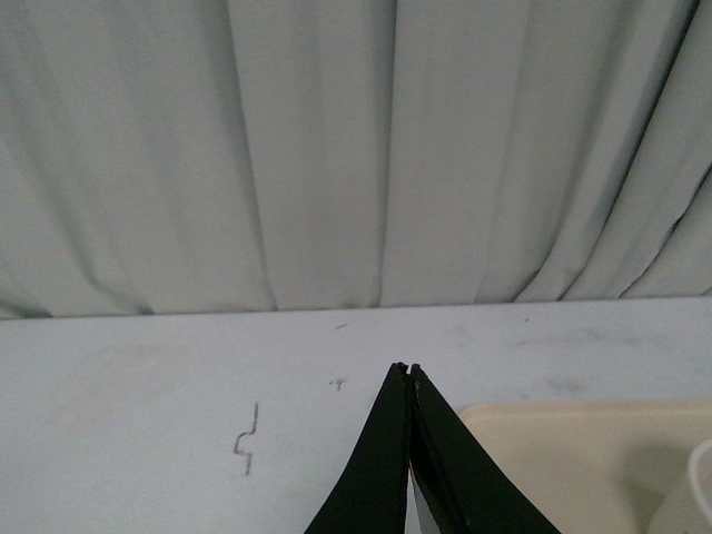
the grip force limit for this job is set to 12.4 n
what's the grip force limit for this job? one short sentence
the grip force limit is 12.4 n.

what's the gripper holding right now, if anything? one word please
nothing

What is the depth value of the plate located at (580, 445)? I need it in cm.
36.5 centimeters.

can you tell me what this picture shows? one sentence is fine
a dark gripper points out over a white table with a few dark marks on it, with a beige tray and a white cup-like object at the right and a pale curtain behind.

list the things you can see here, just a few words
curtain, white table, beige tray, white cup-like object, dark gripper

